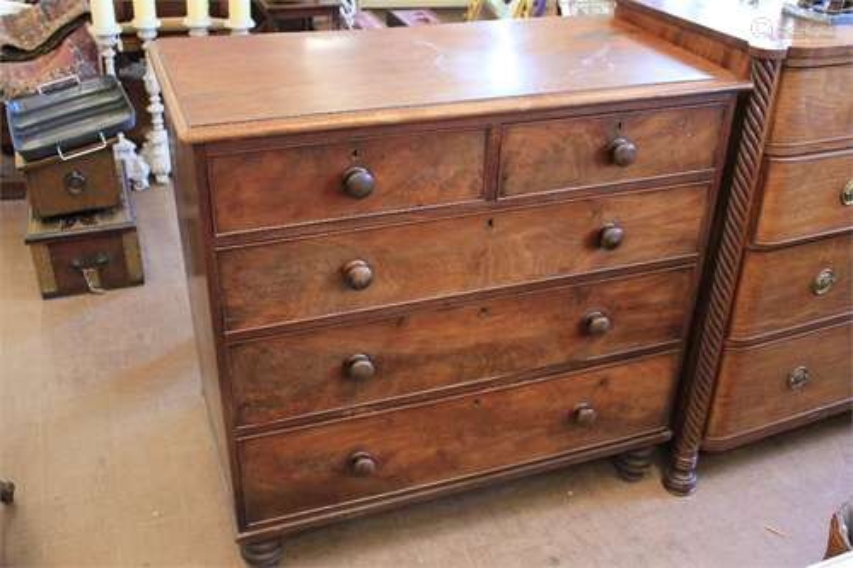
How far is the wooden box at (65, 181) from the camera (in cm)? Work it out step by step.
Edge pixels: (26, 196), (122, 172)
Physical size: about 27.1 cm
Size in the image = sqrt((122 - 26)^2 + (196 - 172)^2) = 99 px
Focal length: about 830 px
Depth = focal length * physical size / size in the image = 830 * 27.1 / 99 = 227.2 cm
